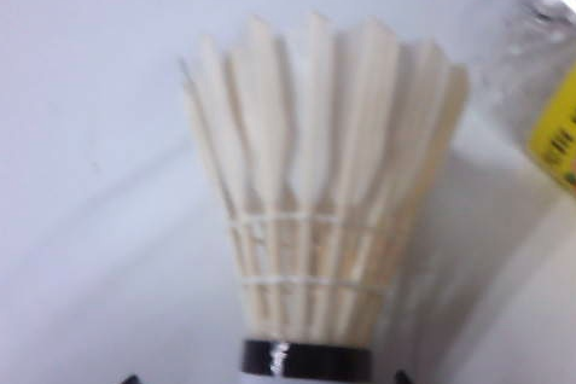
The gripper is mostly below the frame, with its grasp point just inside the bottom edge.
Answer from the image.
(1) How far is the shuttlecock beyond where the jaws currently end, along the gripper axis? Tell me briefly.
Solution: Close to 32 millimetres.
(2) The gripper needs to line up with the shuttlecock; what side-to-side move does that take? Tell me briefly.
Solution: Roughly 8 millimetres right.
